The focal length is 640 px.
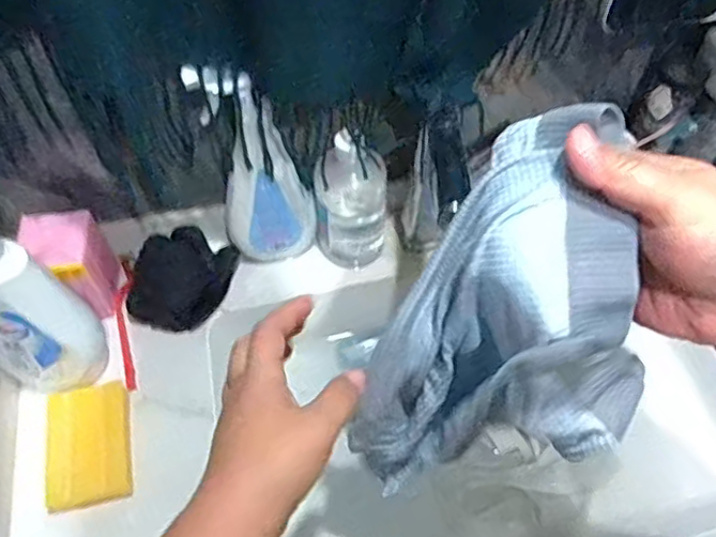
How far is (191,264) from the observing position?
28.19 inches

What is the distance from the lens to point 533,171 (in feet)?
0.980

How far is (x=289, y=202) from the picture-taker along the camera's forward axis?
0.666 m

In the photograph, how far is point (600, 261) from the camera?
0.283 meters

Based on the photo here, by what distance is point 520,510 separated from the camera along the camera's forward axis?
2.191 ft

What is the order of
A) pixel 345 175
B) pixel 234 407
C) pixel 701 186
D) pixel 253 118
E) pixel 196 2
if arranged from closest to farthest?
pixel 701 186
pixel 234 407
pixel 196 2
pixel 253 118
pixel 345 175

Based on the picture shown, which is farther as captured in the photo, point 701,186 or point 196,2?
point 196,2

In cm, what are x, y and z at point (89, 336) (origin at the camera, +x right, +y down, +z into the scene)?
(-25.1, 6.4, 61.8)

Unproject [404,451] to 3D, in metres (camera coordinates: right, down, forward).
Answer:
(0.031, 0.125, 0.436)

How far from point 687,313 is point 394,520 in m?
0.472

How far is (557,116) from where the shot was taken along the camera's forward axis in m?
0.298

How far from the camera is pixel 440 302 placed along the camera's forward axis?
1.148 feet

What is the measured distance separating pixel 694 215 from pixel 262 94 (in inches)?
15.53

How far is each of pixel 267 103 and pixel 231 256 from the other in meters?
0.221

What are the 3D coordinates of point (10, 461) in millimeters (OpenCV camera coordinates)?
(-312, 174, 598)

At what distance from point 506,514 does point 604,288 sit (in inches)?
18.20

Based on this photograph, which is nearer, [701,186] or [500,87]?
[701,186]

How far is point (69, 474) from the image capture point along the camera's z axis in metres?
0.588

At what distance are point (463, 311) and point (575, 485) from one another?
1.409ft

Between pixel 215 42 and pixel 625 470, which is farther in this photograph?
pixel 625 470

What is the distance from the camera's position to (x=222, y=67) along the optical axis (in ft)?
1.742

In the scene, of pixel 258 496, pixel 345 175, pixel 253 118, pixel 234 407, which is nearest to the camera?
pixel 258 496

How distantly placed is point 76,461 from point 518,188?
0.490 meters
